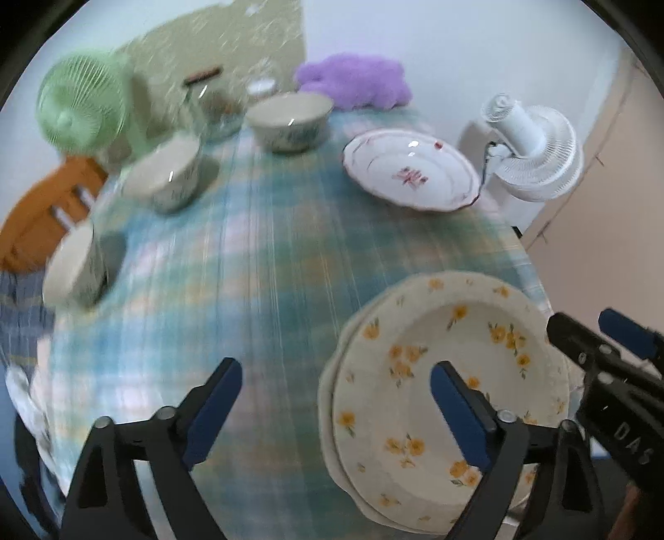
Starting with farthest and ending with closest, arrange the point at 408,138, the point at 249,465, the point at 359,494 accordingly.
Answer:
the point at 408,138 > the point at 249,465 > the point at 359,494

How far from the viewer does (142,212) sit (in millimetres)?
300

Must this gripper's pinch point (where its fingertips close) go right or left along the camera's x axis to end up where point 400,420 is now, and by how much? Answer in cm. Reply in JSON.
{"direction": "right", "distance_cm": 4.7}

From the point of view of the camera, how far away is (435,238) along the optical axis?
258mm

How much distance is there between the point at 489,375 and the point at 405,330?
0.088 metres

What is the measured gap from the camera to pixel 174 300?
232mm

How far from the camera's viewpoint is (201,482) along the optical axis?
0.152 metres

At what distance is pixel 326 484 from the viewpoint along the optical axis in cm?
15.8

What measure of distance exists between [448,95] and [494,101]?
0.130 meters

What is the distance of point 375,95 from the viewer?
0.374 metres

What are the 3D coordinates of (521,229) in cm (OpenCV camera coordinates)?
(99.2, -31.4, 105.6)

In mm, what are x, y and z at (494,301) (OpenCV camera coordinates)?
(128, 10, 175)

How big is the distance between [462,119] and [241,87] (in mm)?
562

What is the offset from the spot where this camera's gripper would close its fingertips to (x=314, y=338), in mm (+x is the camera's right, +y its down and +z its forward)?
(-16, 7, 83)

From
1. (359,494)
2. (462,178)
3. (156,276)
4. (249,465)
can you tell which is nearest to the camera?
(359,494)

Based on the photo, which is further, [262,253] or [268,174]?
[268,174]

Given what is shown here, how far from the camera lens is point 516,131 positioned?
14.26 inches

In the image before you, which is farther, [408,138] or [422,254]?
[408,138]

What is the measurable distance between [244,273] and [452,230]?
23.1 cm

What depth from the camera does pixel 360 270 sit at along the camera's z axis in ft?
0.795

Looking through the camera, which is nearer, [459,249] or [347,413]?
[347,413]

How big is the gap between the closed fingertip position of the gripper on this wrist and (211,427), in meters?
0.073

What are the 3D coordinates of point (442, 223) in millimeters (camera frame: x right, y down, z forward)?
(124, -75, 268)

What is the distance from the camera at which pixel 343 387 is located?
0.151 metres

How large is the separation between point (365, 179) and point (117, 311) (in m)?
0.347

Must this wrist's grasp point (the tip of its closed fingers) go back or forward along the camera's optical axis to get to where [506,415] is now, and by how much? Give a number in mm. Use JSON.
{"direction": "back", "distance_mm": 66}
